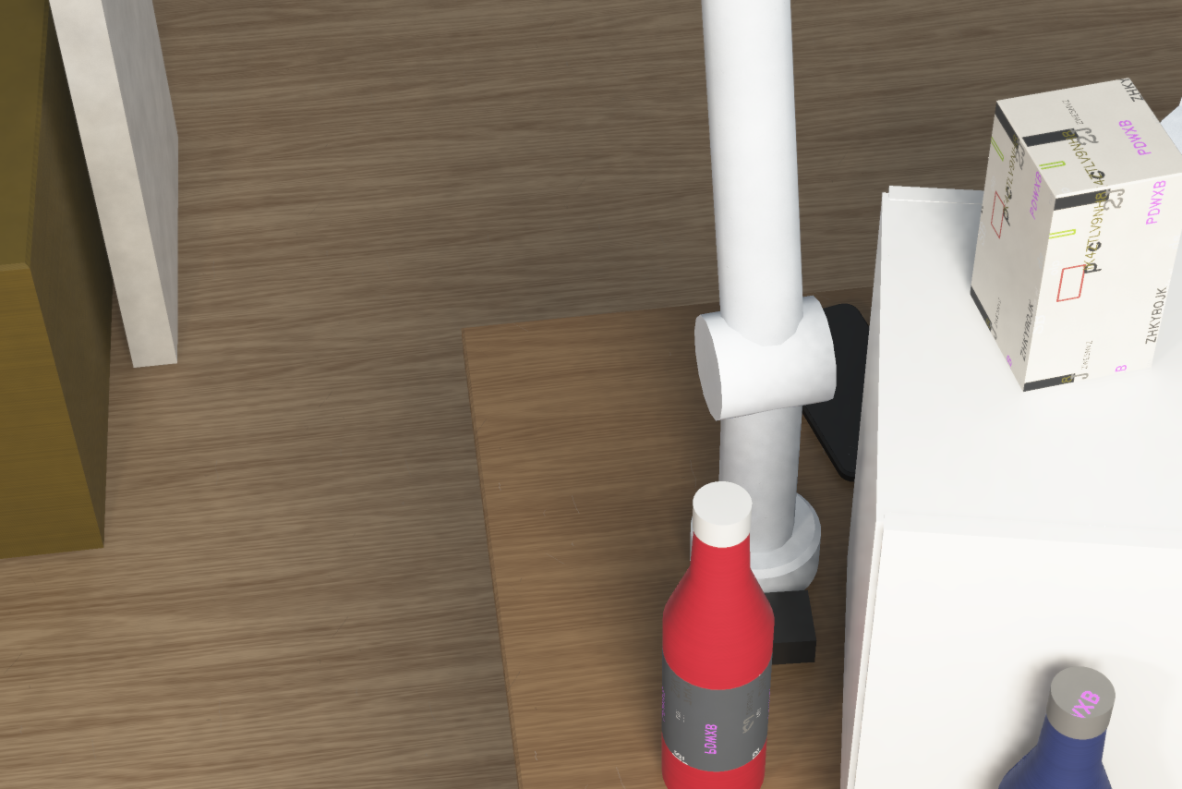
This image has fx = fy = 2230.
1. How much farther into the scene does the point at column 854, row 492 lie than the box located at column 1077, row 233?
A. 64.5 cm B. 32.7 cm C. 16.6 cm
B
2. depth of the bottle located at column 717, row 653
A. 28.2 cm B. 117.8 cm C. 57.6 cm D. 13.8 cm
B
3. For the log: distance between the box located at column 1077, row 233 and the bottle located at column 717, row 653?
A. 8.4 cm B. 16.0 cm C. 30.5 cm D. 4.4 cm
C
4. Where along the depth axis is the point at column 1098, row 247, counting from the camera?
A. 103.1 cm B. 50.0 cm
A
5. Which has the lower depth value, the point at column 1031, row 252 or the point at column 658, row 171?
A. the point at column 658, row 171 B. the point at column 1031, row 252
B
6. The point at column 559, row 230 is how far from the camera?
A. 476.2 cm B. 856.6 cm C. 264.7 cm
C
